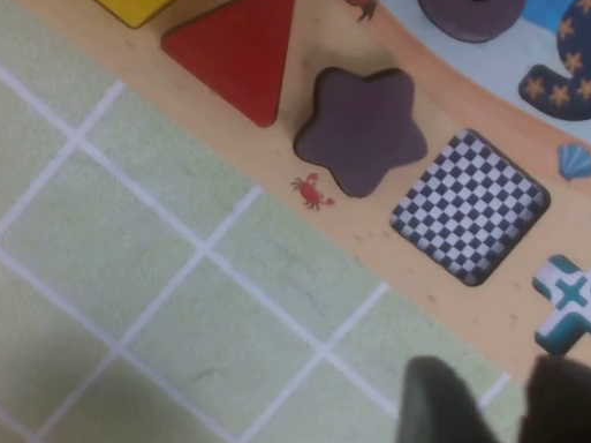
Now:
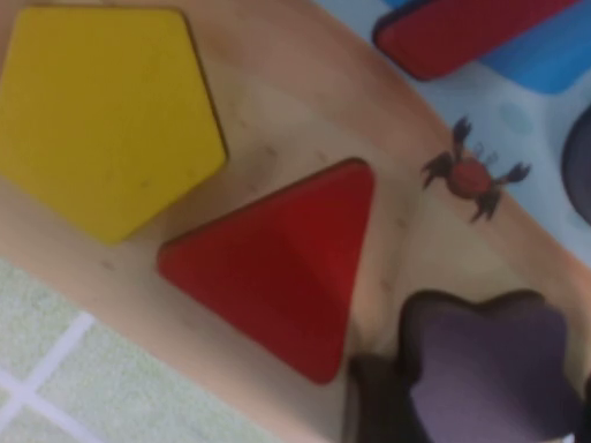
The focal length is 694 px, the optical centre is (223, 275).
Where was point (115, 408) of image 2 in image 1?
[134, 151]
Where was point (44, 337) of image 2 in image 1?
[90, 100]
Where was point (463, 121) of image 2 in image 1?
out of view
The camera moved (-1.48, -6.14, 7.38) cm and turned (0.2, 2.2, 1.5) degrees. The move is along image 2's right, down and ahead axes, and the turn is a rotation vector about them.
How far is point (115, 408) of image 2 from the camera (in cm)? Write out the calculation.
Match in image 1: (134, 151)
Lens distortion: small
With the camera's turn undone = (134, 151) rotated by (-0.2, -2.2, -1.5) degrees = (104, 156)
Disparity in y = 156 − 408 = -252 px
Pixels from centre = 156 − 275 = -119 px
Depth = (focal length × move down − pixels from centre × move ahead) ÷ disparity = (694 × (-6.14) − (-119) × 7.38) ÷ (-252) = (-4261.16 − (-878.22)) ÷ (-252) = -3382.94 ÷ (-252) = 13.4 cm
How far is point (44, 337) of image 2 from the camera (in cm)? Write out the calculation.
Match in image 1: (90, 100)
Lens distortion: small
With the camera's turn undone = (90, 100) rotated by (-0.2, -2.2, -1.5) degrees = (58, 105)
Disparity in y = 105 − 337 = -232 px
Pixels from centre = 105 − 275 = -170 px
Depth = (focal length × move down − pixels from centre × move ahead) ÷ disparity = (694 × (-6.14) − (-170) × 7.38) ÷ (-232) = (-4261.16 − (-1254.6)) ÷ (-232) = -3006.56 ÷ (-232) = 13.0 cm
